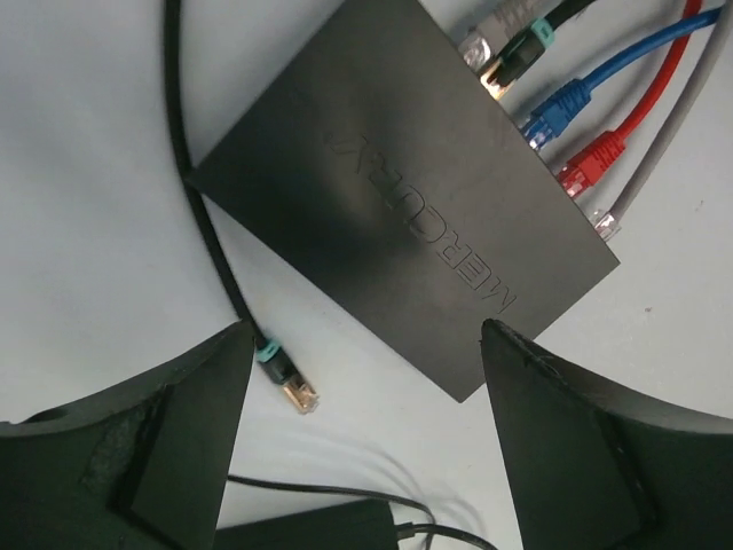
between the teal-booted plug at column 286, row 378 and pixel column 246, row 79 which is further from camera Answer: teal-booted plug at column 286, row 378
Seen from the camera, which is farther off, pixel column 657, row 421 or pixel column 534, row 163? Answer: pixel column 534, row 163
Depth to pixel column 118, row 319, please. [cm] Digits only. Answer: 20.1
Depth-wise, which is further back, pixel column 420, row 360 or pixel column 637, row 440? Answer: pixel column 420, row 360
Estimate how far from the lens pixel column 217, row 142 is. [cm] Digits only. Answer: 18.0
How far from pixel column 534, row 163 is the teal-booted plug at column 286, row 378? [cm] Digits only. Answer: 15.2
Give me the direct distance from pixel column 118, row 319 to pixel column 246, row 79. [cm] Digits only. Answer: 12.0
